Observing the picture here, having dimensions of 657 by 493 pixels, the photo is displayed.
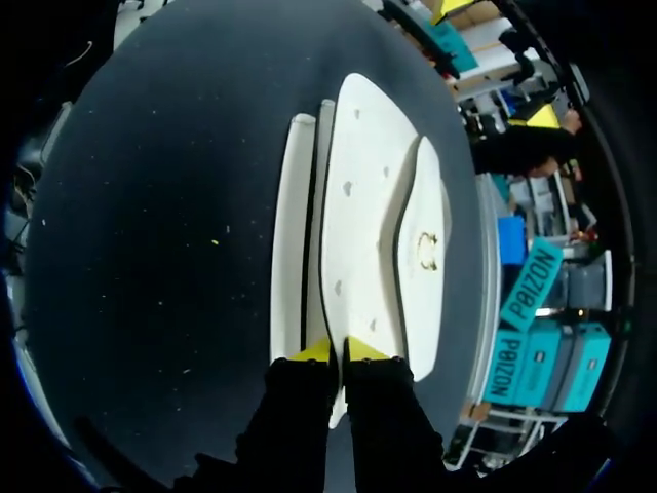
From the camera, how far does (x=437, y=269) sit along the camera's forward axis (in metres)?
0.163

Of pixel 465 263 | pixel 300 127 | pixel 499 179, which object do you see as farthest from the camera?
pixel 499 179

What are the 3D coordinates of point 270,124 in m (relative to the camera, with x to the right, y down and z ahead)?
(-0.048, -0.091, 0.126)

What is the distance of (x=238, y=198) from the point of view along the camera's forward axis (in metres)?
0.113

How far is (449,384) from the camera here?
310 millimetres

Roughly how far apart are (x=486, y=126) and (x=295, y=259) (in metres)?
2.287

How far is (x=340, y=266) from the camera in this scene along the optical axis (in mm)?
101

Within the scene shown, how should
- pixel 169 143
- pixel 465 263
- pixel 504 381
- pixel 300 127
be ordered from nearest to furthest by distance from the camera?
pixel 169 143
pixel 300 127
pixel 465 263
pixel 504 381

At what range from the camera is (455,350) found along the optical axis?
317 mm

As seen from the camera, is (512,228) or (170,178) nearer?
(170,178)

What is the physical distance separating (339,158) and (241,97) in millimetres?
94

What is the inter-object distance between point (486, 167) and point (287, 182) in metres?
1.664

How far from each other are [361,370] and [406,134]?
0.520 feet

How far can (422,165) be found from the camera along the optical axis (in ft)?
0.484

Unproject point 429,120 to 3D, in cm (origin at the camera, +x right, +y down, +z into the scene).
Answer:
(15.8, -23.7, 30.7)

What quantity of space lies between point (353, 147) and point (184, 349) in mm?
142

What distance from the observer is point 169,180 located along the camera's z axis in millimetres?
86

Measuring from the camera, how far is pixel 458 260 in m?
0.322

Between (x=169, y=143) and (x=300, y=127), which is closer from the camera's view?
(x=169, y=143)

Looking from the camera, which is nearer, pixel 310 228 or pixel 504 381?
pixel 310 228

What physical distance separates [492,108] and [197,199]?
3.680m

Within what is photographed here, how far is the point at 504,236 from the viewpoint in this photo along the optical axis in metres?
0.686

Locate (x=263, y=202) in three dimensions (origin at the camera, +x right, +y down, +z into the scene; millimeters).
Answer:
(-46, -32, 123)
